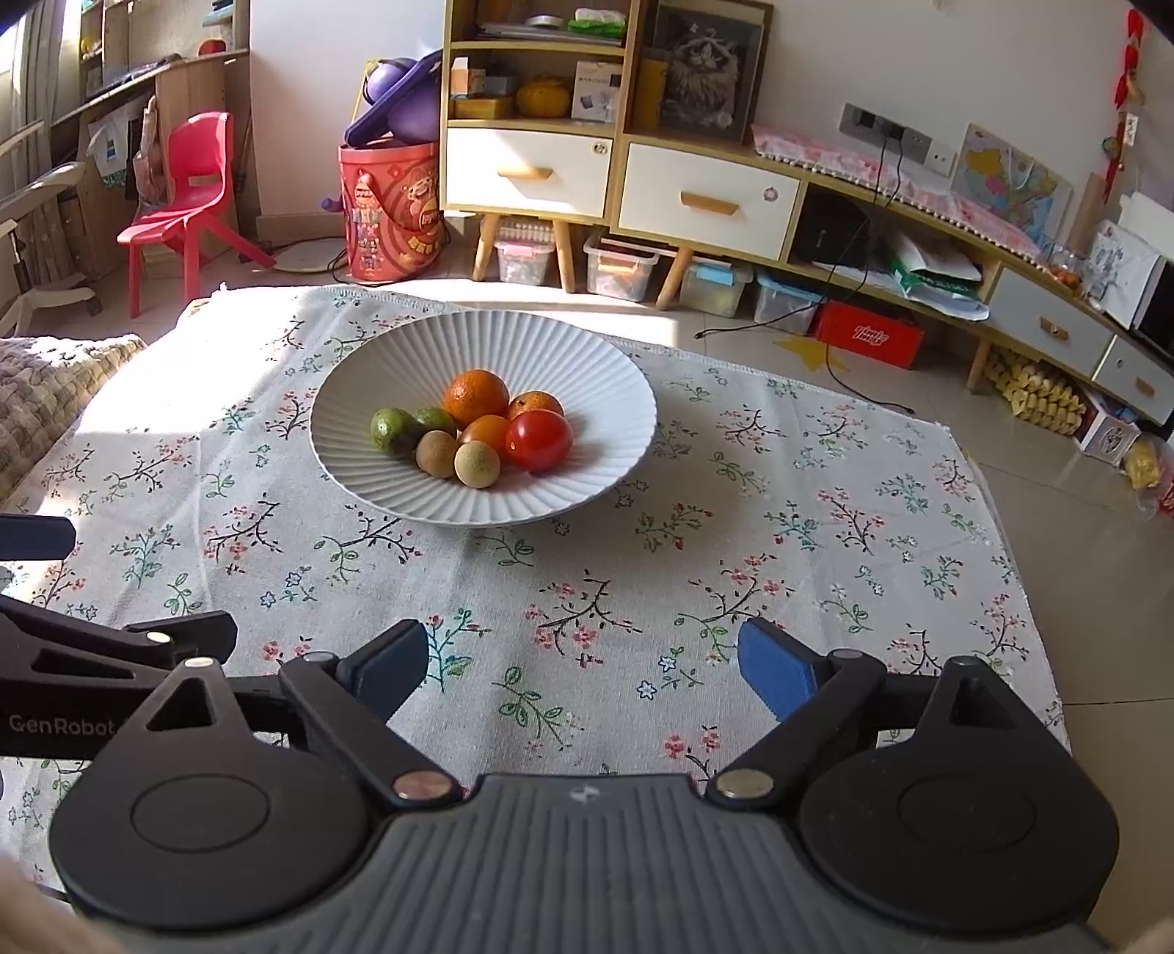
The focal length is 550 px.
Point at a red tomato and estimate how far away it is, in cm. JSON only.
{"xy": [540, 439], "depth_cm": 29.4}
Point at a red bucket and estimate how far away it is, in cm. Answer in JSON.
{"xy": [389, 187], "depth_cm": 105.9}
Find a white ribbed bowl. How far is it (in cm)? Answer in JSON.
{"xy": [409, 365], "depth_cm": 36.1}
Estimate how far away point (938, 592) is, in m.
0.304
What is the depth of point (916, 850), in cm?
3.9
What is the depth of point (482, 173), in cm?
102.2
